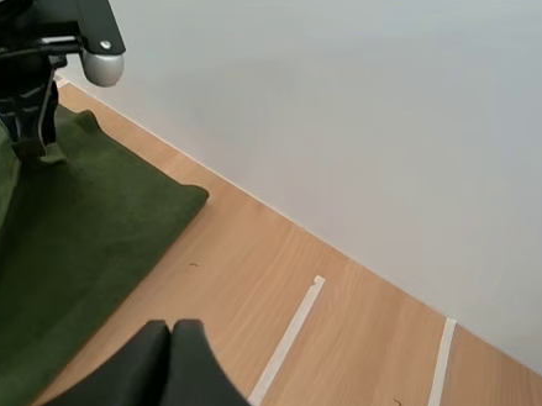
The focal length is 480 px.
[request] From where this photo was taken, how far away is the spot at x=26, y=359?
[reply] 38.6 centimetres
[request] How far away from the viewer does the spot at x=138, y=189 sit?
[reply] 56.9 centimetres
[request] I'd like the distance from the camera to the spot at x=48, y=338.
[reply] 40.5 centimetres
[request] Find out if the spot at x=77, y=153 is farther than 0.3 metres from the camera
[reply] yes
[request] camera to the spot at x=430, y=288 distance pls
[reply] 59.7 centimetres
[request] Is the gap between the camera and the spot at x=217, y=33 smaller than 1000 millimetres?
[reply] yes
